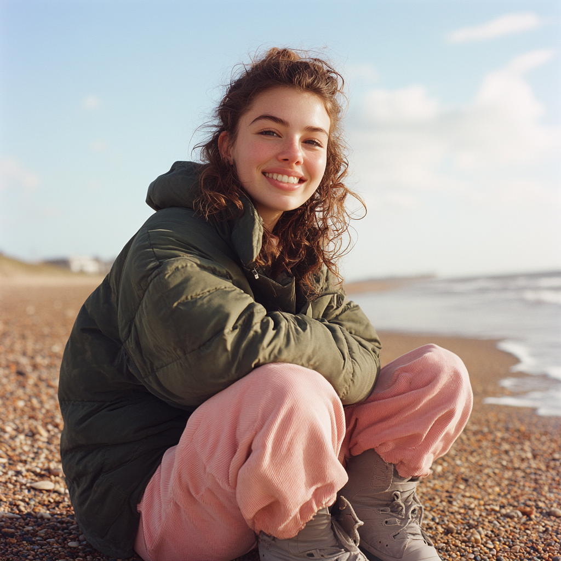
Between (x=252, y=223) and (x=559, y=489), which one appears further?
(x=559, y=489)

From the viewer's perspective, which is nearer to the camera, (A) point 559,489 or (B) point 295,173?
(B) point 295,173

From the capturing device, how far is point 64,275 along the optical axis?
62.2 m

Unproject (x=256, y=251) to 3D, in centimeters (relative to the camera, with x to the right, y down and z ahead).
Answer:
(-10, -12, 215)

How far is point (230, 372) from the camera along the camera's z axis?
1.78 m

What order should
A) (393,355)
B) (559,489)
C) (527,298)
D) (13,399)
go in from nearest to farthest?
1. (559,489)
2. (13,399)
3. (393,355)
4. (527,298)

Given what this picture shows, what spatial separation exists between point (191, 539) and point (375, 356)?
1.03 meters

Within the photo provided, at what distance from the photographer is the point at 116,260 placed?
2.20m

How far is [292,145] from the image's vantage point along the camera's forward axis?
2389 mm

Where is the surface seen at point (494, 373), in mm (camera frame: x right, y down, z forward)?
(2853, 1242, 7113)

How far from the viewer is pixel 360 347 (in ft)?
7.22

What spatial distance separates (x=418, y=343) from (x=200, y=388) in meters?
8.47

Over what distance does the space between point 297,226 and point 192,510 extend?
142 cm

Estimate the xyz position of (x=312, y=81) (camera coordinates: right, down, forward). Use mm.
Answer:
(149, -924, 2482)

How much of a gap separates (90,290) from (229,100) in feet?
85.6

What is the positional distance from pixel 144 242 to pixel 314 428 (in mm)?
905

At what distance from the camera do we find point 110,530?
7.13 feet

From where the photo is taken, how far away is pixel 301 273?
2.57 meters

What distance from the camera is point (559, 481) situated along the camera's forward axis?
3680mm

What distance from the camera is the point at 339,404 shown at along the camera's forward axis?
6.25ft

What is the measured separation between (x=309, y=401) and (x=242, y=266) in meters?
0.68

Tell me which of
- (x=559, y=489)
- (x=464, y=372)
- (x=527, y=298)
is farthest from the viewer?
(x=527, y=298)

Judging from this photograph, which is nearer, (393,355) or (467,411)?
(467,411)
